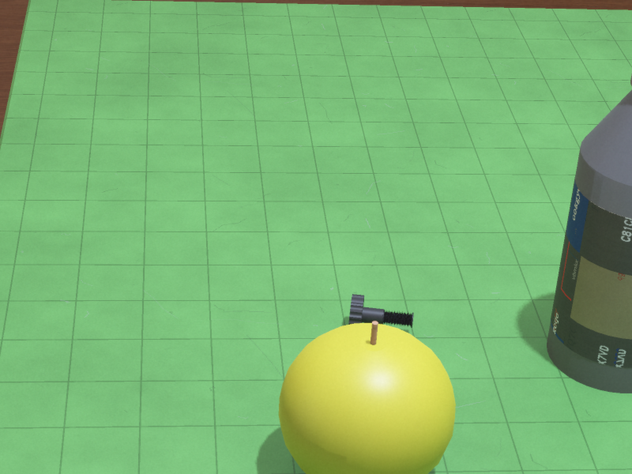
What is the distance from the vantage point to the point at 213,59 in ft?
3.209

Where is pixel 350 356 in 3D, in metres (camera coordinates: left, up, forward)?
(-0.014, -0.048, 0.585)

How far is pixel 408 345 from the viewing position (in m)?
0.595

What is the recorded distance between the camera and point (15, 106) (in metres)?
0.903

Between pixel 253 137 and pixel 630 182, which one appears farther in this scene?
pixel 253 137

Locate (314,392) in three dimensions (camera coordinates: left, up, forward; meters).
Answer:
(0.001, -0.062, 0.582)

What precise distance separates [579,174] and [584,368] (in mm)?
95

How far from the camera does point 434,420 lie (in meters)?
0.583

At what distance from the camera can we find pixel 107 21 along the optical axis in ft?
3.353

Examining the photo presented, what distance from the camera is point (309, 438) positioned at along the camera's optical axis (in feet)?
1.911

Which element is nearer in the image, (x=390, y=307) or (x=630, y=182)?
(x=630, y=182)

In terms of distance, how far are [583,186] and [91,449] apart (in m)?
0.247

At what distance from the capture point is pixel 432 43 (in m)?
1.022

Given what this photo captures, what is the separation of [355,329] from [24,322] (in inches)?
7.45

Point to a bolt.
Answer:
[375,314]

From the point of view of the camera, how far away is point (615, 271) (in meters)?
0.654

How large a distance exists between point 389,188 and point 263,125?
0.341 feet
